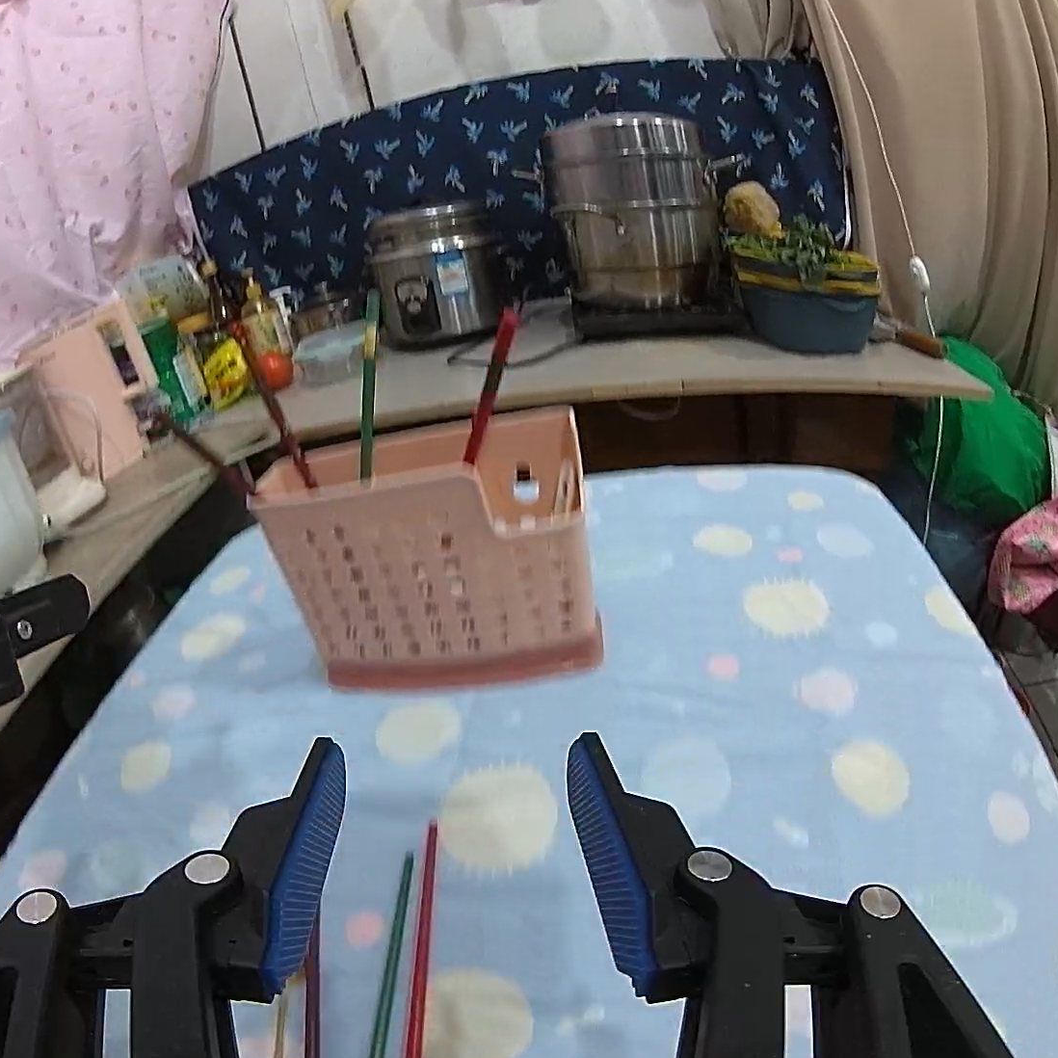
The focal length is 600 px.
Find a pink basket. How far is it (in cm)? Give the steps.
Pixel: (433, 573)
Edges: (288, 582), (586, 534)
Apparent span = sqrt((586 - 288)^2 + (582 - 534)^2) = 302 px
Physical span: about 17.9 cm
Distance from the camera = focal length * physical span / apparent span = 600 * 17.9 / 302 = 35.6 cm
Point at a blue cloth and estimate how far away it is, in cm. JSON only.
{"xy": [797, 682], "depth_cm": 31.0}
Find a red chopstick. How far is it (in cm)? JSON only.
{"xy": [416, 991], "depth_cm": 22.6}
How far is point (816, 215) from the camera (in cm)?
81.5
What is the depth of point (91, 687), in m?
0.703
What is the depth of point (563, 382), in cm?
73.0
